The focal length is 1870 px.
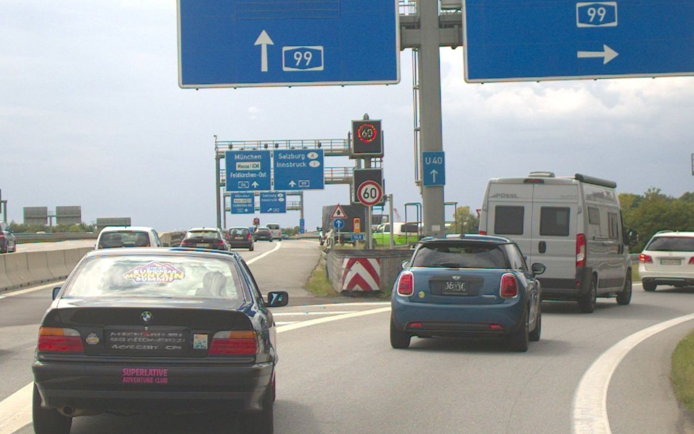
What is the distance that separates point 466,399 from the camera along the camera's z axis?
1691cm

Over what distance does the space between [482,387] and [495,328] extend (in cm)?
478

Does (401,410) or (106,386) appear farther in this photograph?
(401,410)

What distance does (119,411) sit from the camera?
39.9ft

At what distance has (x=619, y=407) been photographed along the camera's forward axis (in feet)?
53.1

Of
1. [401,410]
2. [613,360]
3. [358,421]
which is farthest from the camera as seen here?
[613,360]

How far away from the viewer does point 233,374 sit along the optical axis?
1209cm

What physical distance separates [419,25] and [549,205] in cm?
1495

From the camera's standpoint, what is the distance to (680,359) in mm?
22163

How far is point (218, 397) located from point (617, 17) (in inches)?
1510

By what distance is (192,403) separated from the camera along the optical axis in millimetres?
11980

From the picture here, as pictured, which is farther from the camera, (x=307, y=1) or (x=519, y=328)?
(x=307, y=1)

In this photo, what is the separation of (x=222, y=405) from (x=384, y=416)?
10.9 ft

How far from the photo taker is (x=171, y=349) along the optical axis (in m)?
12.2

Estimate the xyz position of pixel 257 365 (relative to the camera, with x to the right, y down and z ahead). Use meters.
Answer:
(-0.58, 0.95, 12.06)

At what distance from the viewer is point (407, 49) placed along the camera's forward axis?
48.7 metres

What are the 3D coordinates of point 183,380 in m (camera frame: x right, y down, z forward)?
(-1.05, 1.04, 11.96)

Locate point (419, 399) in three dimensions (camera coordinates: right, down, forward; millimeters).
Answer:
(644, 1606, 16593)

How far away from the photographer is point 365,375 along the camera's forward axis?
19.2 metres

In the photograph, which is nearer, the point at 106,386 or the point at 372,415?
the point at 106,386

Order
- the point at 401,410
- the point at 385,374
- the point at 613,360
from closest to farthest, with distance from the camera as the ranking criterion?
the point at 401,410
the point at 385,374
the point at 613,360

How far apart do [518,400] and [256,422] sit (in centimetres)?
483

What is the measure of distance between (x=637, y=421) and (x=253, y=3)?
34.6 metres
